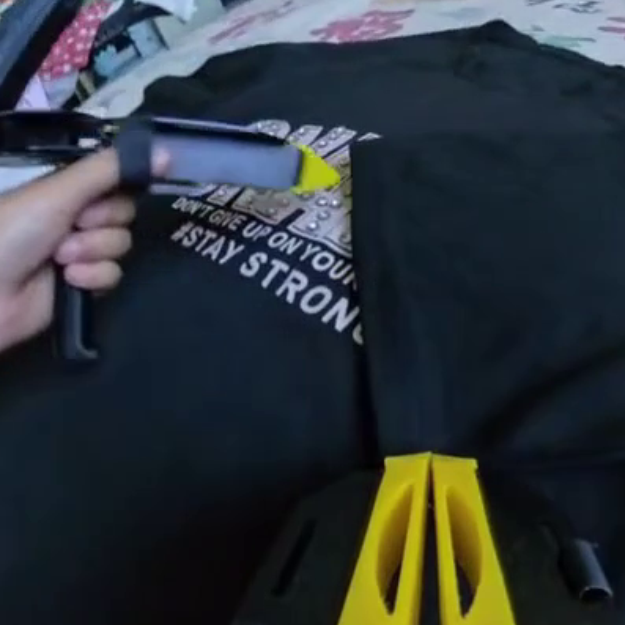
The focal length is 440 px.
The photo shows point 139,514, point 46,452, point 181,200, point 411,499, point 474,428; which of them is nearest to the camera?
point 411,499

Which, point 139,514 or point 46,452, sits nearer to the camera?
point 139,514

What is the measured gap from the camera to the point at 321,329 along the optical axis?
0.182 m

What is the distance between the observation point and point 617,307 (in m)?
0.142

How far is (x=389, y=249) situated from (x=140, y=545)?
6.24 inches

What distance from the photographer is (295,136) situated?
0.962 feet

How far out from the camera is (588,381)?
0.126 meters

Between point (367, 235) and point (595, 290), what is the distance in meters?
0.098

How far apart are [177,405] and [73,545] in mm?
81

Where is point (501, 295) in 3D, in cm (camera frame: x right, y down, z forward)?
(7.0, -0.9, 16.1)

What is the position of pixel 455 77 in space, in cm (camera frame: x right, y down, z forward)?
(8.5, -16.7, 28.7)

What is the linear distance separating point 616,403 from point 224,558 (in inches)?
5.80

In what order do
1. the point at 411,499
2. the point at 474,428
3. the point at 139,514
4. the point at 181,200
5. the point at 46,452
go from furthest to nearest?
1. the point at 181,200
2. the point at 46,452
3. the point at 139,514
4. the point at 474,428
5. the point at 411,499

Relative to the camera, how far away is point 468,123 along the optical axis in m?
0.246

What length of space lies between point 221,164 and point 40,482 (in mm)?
174

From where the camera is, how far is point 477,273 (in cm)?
17.1

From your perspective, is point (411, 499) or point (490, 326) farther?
point (490, 326)

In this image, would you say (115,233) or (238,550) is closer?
(238,550)

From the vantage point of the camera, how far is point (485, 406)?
138mm

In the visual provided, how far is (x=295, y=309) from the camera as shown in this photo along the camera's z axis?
194 mm

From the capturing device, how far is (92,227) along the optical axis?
212 mm

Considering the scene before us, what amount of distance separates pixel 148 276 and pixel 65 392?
7.7 centimetres

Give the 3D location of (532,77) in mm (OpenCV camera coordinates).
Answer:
(132, -170, 268)
